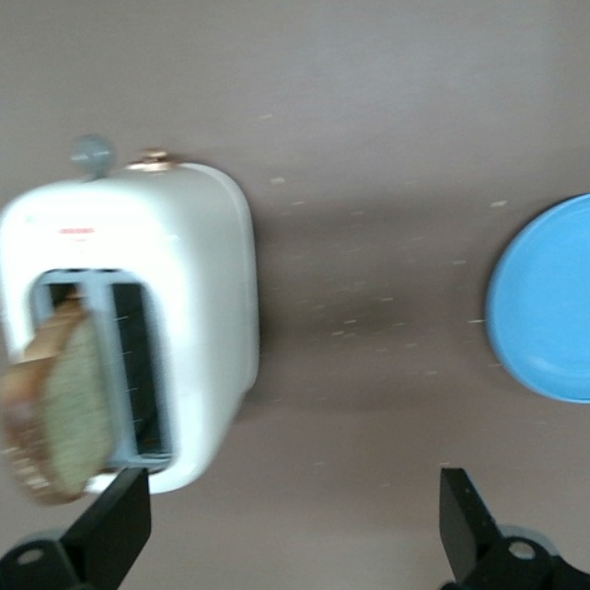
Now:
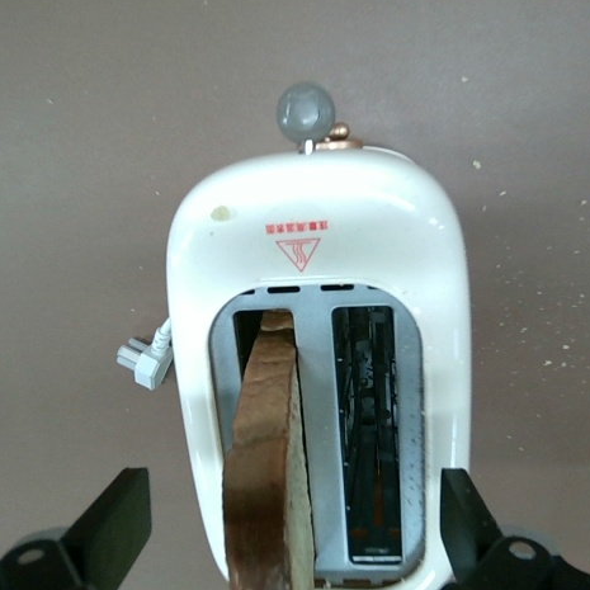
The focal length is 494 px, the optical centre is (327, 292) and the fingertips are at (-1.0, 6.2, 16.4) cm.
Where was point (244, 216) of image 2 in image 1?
[39, 222]
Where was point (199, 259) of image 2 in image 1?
[13, 248]
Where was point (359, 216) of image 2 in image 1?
[115, 226]
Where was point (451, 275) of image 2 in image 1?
[184, 267]
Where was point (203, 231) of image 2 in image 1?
[14, 230]
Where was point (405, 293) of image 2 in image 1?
[149, 277]
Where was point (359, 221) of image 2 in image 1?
[116, 229]
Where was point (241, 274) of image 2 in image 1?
[41, 260]
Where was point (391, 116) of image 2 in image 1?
[211, 140]
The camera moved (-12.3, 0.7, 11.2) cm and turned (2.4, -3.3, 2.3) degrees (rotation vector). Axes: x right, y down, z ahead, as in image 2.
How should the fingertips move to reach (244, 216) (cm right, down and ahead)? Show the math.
In image 1: (39, 222)
Lens distortion: small
Corrected for the turn = (39, 222) rotated by (-2.4, 3.3, -2.3) degrees = (75, 255)
Shift in x = 75 − 244 = -169 px
Pixels from centre = 75 − 327 = -252 px
Depth = (focal length × move right − pixels from centre × move ahead) / shift = (494 × (-12.3) − (-252) × 11.2) / (-169) = (-6076.2 − (-2822.4)) / (-169) = -3253.8 / (-169) = 19.3 cm
Right of the camera = (x − centre x) × depth / focal length = (244 − 327) × 19.3 / 494 = -3.2 cm
Down from the camera = (y − centre y) × depth / focal length = (216 − 292) × 19.3 / 494 = -3.0 cm
Offset = (right, down, depth) − fingertips = (-3.2, -3.0, 19.3) − (-1.0, 6.2, 16.4) = (-2.2, -9.2, 2.9) cm
Between the fingers? no
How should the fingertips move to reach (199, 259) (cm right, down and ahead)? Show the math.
In image 1: (13, 248)
Lens distortion: small
Corrected for the turn = (13, 248) rotated by (-2.4, 3.3, -2.3) degrees = (51, 282)
Shift in x = 51 − 199 = -148 px
Pixels from centre = 51 − 327 = -276 px
Depth = (focal length × move right − pixels from centre × move ahead) / shift = (494 × (-12.3) − (-276) × 11.2) / (-148) = (-6076.2 − (-3091.2)) / (-148) = -2985 / (-148) = 20.2 cm
Right of the camera = (x − centre x) × depth / focal length = (199 − 327) × 20.2 / 494 = -5.2 cm
Down from the camera = (y − centre y) × depth / focal length = (259 − 292) × 20.2 / 494 = -1.3 cm
Offset = (right, down, depth) − fingertips = (-5.2, -1.3, 20.2) − (-1.0, 6.2, 16.4) = (-4.2, -7.5, 3.8) cm
Between the fingers? no
